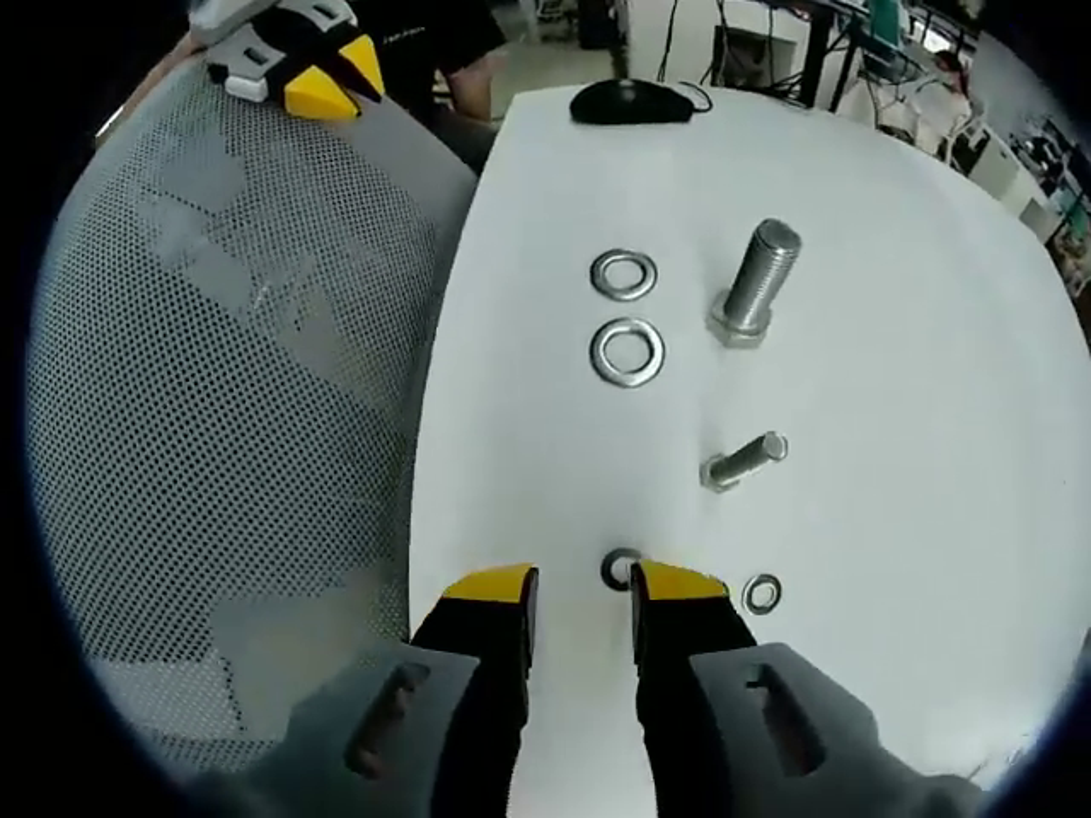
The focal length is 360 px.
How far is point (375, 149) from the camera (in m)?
0.17
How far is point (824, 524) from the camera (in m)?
0.13
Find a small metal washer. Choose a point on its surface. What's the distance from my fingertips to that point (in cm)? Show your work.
Where the fingertips would meet: pixel (597, 553), depth ≈ 12.8 cm
Small metal washer: pixel (619, 293), depth ≈ 17.8 cm
Forward = object depth - fingertip depth = 17.8 - 12.8 = 5.0 cm
Right of the fingertips ≈ 1.5 cm
Down from the fingertips ≈ -11.3 cm
Distance = √(forward² + right² + down²) = √(5.0² + 1.5² + (-11.3)²) = 12.4 cm
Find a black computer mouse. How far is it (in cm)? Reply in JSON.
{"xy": [611, 101], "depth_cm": 22.3}
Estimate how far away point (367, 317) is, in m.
0.19
